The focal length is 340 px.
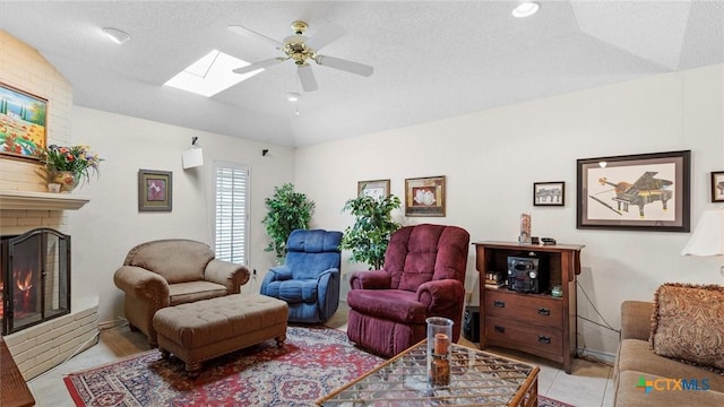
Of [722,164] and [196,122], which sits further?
[196,122]

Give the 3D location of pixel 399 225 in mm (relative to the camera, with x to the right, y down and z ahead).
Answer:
(461, 268, 4133)

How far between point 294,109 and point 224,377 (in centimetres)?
307

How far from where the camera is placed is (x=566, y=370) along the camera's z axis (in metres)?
2.70

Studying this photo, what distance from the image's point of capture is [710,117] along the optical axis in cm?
256

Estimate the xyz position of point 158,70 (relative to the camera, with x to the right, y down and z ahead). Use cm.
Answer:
(-191, -125, 320)

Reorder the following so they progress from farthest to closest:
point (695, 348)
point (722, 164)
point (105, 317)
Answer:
point (105, 317) → point (722, 164) → point (695, 348)

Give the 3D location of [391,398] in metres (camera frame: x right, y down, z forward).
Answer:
(0.14, 0.93, 1.62)

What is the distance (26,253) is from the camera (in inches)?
110

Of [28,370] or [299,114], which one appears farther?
[299,114]

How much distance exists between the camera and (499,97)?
3.43 meters

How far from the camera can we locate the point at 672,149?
8.82 feet

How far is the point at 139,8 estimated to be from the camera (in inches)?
88.4

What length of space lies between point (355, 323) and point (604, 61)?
3051 millimetres

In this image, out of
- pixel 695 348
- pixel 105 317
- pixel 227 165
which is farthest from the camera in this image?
pixel 227 165

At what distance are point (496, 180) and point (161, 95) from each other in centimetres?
375

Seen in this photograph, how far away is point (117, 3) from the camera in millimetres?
2201

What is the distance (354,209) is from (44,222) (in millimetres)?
2905

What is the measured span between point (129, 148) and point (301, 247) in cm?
231

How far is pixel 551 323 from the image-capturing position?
278 cm

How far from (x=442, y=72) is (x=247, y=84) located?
200 centimetres

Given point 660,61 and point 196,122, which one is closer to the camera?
point 660,61

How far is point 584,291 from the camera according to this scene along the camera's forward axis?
305 centimetres
